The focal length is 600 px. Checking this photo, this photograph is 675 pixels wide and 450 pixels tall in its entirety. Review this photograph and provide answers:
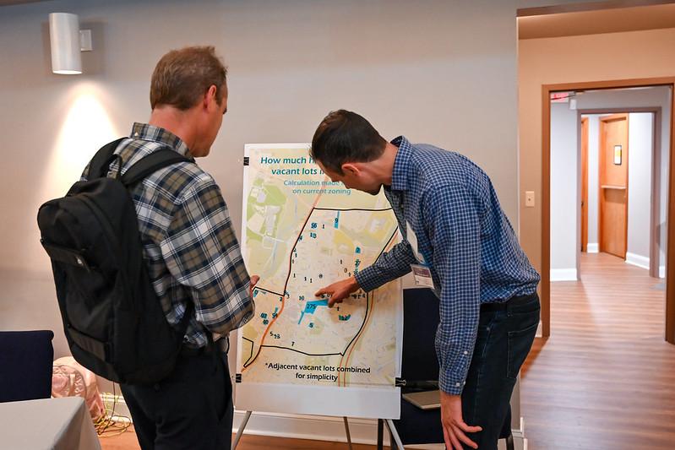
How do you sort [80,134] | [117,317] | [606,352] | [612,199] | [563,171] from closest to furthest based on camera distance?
[117,317]
[80,134]
[606,352]
[563,171]
[612,199]

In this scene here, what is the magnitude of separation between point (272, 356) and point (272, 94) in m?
1.35

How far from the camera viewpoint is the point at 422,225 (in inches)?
60.4

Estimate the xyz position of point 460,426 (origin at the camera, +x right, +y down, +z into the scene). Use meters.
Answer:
(0.31, 0.51, 1.53)

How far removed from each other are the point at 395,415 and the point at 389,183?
1.04 meters

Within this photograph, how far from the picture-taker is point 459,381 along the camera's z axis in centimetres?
148

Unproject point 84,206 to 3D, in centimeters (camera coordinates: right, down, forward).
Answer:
(-54, -4, 128)

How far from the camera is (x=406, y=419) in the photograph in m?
2.19

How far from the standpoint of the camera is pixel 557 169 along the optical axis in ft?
25.2

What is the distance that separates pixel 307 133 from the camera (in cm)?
303

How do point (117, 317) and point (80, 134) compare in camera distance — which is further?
point (80, 134)

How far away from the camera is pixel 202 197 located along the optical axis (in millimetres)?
1365

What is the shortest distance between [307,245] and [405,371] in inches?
26.2

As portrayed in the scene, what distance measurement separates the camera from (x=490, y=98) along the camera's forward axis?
279cm

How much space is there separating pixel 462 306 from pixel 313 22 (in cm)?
197

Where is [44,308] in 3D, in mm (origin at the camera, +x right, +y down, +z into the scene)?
(-1704, 486, 3486)

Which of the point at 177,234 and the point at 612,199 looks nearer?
the point at 177,234

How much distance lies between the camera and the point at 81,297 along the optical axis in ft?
4.59

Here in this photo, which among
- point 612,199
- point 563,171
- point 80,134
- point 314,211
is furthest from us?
point 612,199

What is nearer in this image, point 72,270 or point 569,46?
point 72,270

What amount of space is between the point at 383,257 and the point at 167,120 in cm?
97

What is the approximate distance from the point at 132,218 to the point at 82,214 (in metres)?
0.10

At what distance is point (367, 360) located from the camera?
234 centimetres
